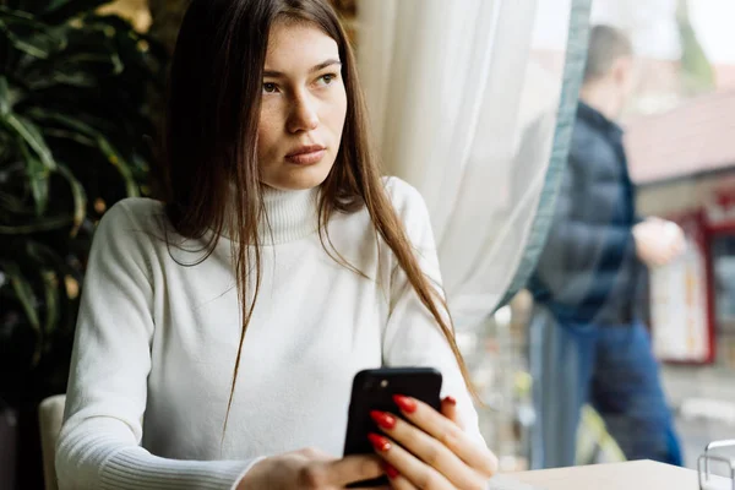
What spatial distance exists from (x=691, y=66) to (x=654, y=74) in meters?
0.08

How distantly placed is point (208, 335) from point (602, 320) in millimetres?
968

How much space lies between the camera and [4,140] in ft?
6.06

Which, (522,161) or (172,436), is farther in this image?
(522,161)

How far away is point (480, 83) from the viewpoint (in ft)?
4.74

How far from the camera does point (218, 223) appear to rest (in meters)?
1.14

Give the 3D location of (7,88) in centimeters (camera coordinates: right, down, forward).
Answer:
(-82, -35, 187)

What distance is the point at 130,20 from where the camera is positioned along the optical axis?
6.96 feet

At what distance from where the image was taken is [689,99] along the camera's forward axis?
57.2 inches

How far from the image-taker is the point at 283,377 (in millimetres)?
1080

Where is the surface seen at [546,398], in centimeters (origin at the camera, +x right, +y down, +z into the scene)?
(44, 37, 200)

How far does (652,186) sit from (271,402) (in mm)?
896

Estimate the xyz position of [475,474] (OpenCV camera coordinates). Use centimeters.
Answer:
(10, 21, 74)

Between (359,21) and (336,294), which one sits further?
(359,21)

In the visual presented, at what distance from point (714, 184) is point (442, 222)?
478mm

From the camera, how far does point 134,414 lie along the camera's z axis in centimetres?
98

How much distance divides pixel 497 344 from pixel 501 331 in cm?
5

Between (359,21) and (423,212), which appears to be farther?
(359,21)

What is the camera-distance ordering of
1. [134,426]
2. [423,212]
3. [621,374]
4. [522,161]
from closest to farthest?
[134,426] → [423,212] → [522,161] → [621,374]

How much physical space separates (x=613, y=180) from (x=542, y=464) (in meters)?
0.79

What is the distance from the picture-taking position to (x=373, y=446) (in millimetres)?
709

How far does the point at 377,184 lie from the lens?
1136 millimetres

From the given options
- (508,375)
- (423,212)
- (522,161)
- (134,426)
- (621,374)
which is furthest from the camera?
(508,375)
